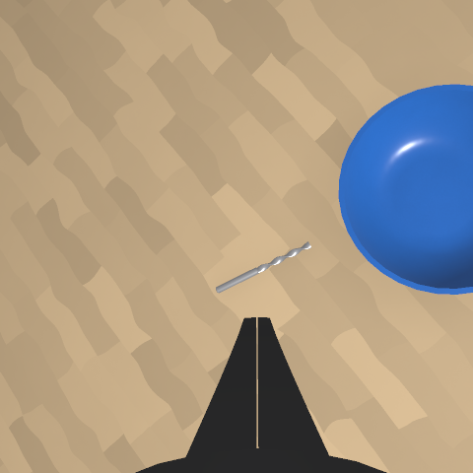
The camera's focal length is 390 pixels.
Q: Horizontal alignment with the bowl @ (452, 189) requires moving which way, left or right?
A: right
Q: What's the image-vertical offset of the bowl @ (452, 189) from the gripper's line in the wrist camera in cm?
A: up: 3.9 cm
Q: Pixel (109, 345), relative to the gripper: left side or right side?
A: left
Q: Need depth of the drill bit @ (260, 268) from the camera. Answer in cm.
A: 24.3 cm
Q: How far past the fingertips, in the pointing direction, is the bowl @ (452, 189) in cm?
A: 8.1 cm
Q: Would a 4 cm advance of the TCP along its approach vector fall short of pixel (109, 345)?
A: yes
